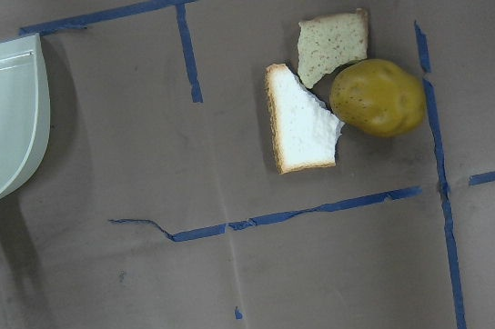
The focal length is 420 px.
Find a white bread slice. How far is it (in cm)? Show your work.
Pixel: (306, 129)
Endpoints: (270, 119), (330, 112)
Size in the image = √((330 − 270)² + (119 − 112)²) = 60 px
Real size ≈ 6.0 cm
Depth = focal length × real size / size in the image = 420 × 6.0 / 60 = 42.0 cm
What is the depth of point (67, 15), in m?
0.431
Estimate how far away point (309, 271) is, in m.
0.458
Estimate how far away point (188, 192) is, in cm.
44.9
